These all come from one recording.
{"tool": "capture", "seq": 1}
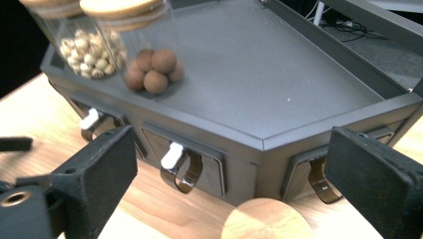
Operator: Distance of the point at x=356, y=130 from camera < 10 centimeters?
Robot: no
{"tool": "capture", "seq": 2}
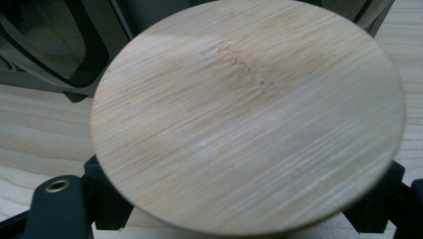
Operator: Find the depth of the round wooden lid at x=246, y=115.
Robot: about 4.3 centimeters
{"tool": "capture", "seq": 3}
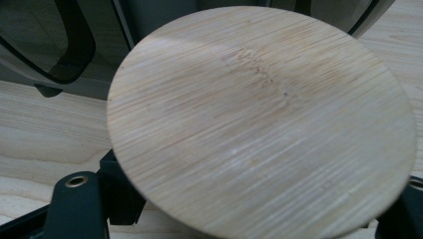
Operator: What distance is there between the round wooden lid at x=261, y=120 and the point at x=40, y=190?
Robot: about 13.9 centimeters
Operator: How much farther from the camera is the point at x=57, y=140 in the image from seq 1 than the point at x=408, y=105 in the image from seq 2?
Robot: 21.7 centimeters
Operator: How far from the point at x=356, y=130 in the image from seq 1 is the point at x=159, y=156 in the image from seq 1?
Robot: about 18.2 centimeters
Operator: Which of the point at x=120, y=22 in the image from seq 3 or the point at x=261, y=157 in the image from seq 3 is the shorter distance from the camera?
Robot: the point at x=261, y=157 in the image from seq 3
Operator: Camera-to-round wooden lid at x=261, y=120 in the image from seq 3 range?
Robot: about 4.4 centimeters
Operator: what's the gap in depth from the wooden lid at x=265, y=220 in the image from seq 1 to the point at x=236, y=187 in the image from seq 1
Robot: about 4.2 centimeters
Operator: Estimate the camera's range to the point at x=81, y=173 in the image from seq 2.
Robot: about 13.9 centimeters
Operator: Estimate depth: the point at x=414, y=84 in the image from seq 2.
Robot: about 14.2 centimeters
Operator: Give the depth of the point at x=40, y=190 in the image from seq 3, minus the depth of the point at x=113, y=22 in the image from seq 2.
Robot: 3.1 centimeters
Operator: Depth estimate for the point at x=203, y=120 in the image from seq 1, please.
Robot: about 16.1 centimeters
